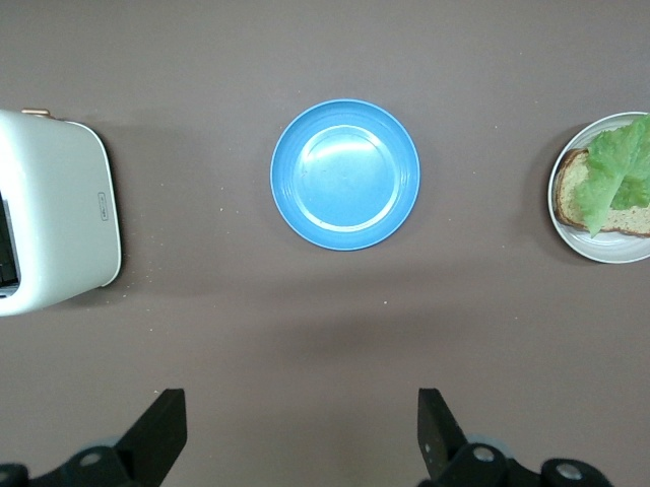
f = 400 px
For the fingers to point right at the white toaster located at column 59, row 230, the wrist-cam view says move up.
Centering the tool tip on the white toaster located at column 59, row 230 calls for a sideways translation of 29 cm left.
The axial distance from the jaws to the white toaster located at column 59, row 230 is 28 cm.
Measured against the claw, the blue plate located at column 343, row 164 lies right.
In the pointing direction, the distance still to close between the jaws and the blue plate located at column 343, row 164 is 39 cm.
